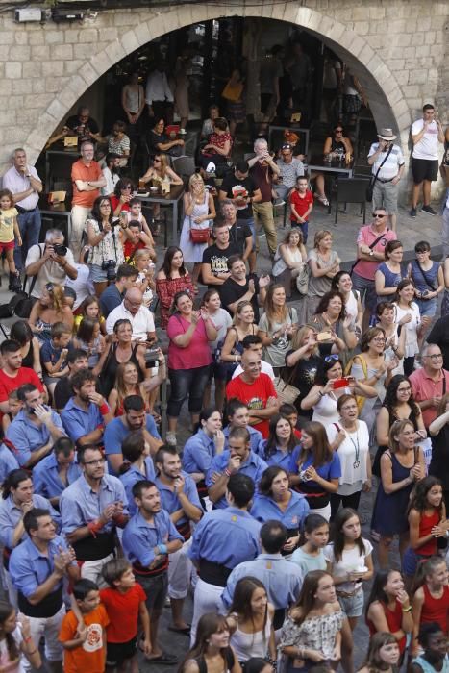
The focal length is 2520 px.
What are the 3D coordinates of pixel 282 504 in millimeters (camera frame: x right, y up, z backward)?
(411, -1196, -17937)

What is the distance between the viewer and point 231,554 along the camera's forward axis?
667 inches

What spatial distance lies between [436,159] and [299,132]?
8.99 feet

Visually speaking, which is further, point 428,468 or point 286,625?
point 428,468

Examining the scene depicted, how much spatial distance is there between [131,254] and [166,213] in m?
5.97

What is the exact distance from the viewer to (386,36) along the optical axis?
3637 centimetres

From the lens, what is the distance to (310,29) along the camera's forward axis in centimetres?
3497

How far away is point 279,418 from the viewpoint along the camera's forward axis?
19.6m

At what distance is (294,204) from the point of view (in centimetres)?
3161

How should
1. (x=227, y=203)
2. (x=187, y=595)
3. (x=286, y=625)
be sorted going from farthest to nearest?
(x=227, y=203)
(x=187, y=595)
(x=286, y=625)

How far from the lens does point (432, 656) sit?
1609 centimetres

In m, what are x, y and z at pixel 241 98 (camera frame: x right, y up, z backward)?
(0.29, 3.98, -42.12)

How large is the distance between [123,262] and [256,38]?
16071 mm

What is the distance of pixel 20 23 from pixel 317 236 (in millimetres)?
5751

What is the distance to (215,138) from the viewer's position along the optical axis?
1388 inches

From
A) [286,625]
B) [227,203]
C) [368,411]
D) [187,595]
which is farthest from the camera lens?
[227,203]

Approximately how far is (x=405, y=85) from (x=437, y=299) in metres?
5.82

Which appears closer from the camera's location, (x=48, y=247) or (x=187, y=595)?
(x=187, y=595)

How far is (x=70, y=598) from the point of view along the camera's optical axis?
55.3ft

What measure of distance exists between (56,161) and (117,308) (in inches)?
417

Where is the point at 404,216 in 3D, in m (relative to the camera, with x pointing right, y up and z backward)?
(2.68, 1.78, -37.50)

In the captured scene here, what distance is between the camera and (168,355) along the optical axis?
2372 cm

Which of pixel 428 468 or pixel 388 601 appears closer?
pixel 388 601
